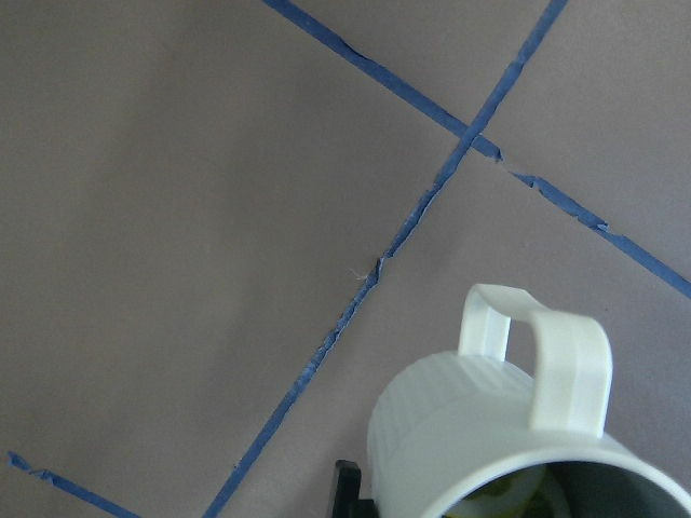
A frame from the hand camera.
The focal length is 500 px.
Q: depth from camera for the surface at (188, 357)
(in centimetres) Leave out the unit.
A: 37.8
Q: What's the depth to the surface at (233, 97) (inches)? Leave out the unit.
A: 13.4
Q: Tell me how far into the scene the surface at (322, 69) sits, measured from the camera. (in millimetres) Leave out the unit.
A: 340
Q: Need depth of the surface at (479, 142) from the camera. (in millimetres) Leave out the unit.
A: 354
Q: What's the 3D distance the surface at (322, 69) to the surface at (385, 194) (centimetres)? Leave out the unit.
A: 9.5
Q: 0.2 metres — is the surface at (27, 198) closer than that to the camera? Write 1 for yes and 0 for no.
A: 0
